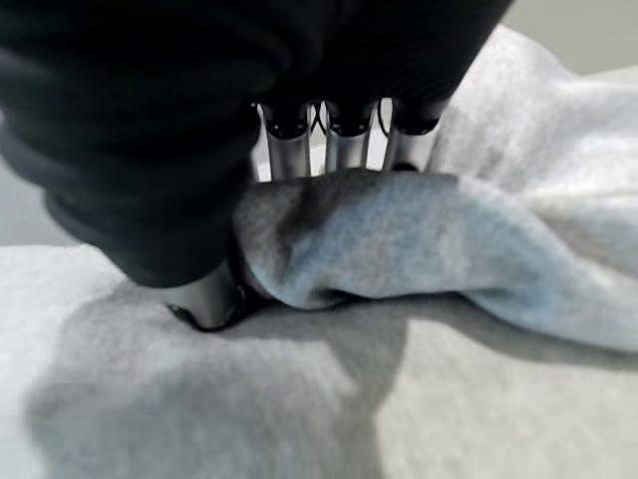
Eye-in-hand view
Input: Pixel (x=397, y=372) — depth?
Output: 9.1 cm
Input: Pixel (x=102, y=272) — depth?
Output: 12.1 cm
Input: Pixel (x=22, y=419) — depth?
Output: 8.4 cm
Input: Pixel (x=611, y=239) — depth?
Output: 9.2 cm
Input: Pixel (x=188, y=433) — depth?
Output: 8.0 cm
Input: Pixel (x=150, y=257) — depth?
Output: 7.2 cm
